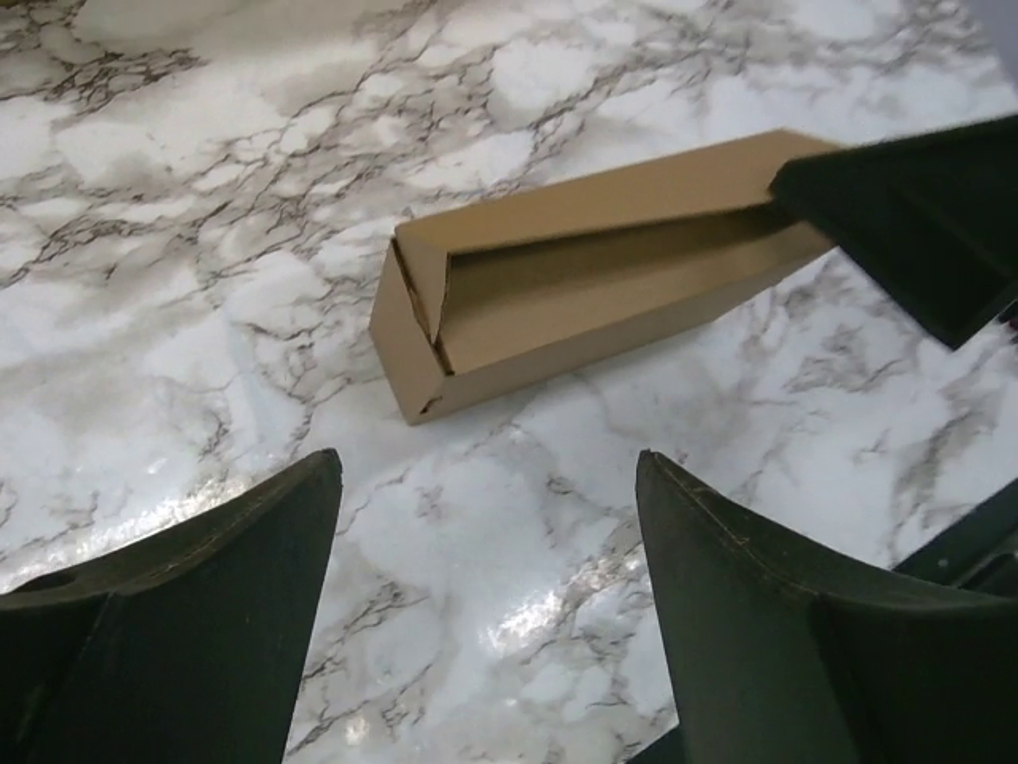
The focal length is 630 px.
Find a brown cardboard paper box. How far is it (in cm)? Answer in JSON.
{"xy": [506, 293], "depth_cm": 21.5}
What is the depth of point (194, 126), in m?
0.285
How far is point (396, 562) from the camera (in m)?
0.267
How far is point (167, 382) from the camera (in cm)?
25.7
